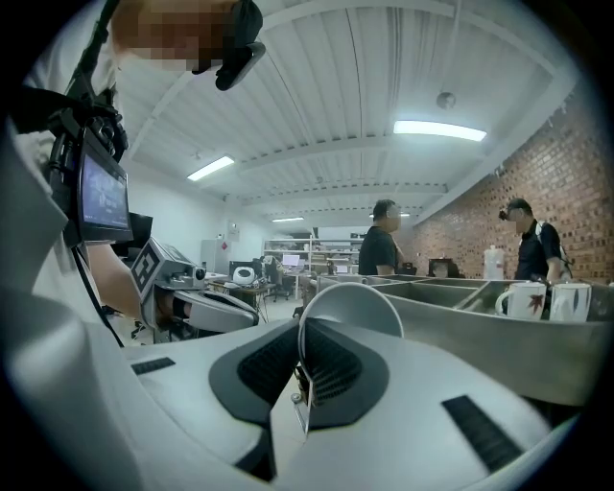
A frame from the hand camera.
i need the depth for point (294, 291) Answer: About 3.88 meters.
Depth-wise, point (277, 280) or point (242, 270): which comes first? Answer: Point (242, 270).
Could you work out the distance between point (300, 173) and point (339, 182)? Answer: About 0.83 meters.
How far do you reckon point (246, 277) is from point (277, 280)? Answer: About 1.67 meters.
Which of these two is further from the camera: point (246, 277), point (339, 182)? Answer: Point (339, 182).
